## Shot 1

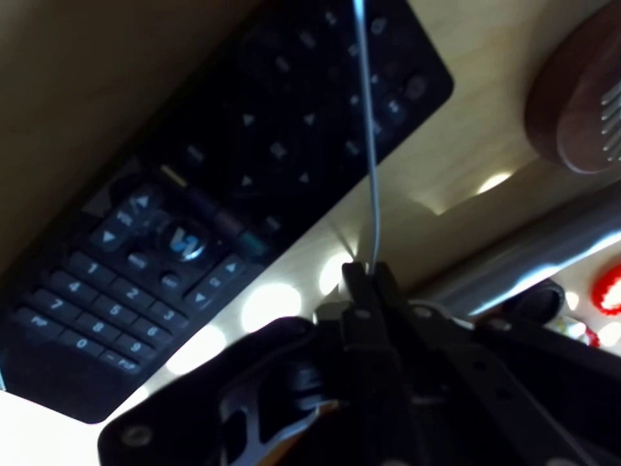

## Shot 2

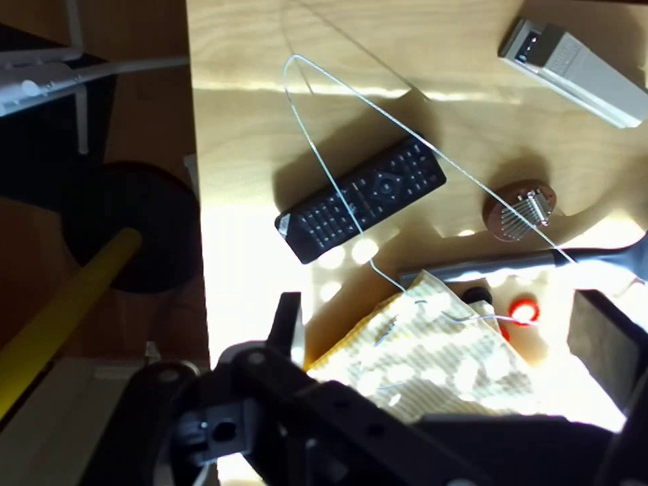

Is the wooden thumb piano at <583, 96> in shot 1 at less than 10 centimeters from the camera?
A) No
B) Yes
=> A
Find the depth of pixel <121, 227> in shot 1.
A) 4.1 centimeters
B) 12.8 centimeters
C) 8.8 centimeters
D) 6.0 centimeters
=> B
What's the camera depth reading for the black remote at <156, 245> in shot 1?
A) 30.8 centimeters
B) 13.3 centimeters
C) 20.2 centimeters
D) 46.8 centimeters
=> B
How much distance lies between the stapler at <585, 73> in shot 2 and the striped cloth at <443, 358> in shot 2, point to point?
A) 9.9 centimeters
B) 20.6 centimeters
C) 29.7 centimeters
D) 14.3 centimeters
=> C
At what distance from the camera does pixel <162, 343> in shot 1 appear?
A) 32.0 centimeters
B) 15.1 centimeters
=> B
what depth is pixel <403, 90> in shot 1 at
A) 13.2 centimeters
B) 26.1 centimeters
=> A
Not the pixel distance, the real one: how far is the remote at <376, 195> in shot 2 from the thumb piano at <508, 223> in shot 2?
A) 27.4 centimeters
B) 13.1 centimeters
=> B
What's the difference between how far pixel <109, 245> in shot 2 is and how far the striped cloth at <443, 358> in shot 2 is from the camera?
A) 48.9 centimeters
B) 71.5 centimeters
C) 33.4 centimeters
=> B
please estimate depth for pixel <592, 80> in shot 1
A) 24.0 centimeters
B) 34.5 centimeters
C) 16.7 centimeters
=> C
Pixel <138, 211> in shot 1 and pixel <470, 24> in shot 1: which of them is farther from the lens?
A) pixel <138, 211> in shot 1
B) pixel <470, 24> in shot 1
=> B
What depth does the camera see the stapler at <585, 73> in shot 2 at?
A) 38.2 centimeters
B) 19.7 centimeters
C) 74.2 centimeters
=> A
